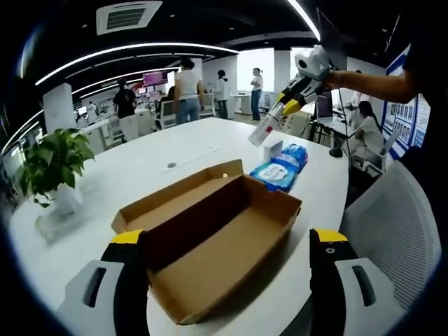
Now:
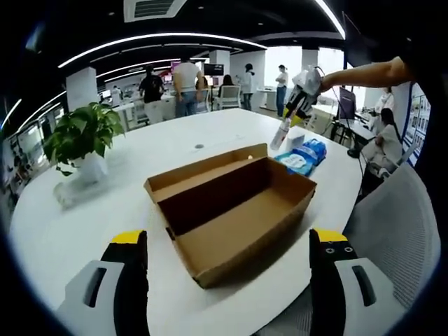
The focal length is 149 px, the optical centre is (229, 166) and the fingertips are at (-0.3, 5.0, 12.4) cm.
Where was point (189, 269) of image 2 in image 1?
[172, 317]
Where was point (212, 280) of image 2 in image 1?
[201, 317]
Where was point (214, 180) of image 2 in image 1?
[189, 209]
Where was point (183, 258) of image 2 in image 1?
[164, 306]
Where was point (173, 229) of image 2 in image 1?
[151, 268]
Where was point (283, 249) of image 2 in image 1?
[274, 273]
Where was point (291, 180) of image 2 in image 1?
[273, 198]
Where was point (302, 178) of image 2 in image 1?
[284, 195]
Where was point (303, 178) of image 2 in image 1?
[286, 196]
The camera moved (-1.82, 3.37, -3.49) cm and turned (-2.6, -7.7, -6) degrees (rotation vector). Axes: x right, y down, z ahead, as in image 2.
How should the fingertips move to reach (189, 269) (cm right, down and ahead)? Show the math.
In image 1: (172, 317)
Lens distortion: too large to triangulate
Depth by eye ≈ 14.8 cm
Right of the camera ≈ -5.0 cm
Down from the camera ≈ 12.8 cm
Offset = (right, down, depth) − fingertips = (-5.0, 12.8, 14.8) − (-0.3, 5.0, 12.4) = (-4.7, 7.8, 2.4) cm
Between the fingers? no
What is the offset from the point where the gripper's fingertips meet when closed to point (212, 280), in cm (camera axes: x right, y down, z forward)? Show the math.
In image 1: (201, 317)
Lens distortion: too large to triangulate
Depth by eye ≈ 17.6 cm
Right of the camera ≈ -2.6 cm
Down from the camera ≈ 17.3 cm
Offset = (right, down, depth) − fingertips = (-2.6, 17.3, 17.6) − (-0.3, 5.0, 12.4) = (-2.3, 12.3, 5.2) cm
Between the fingers? no
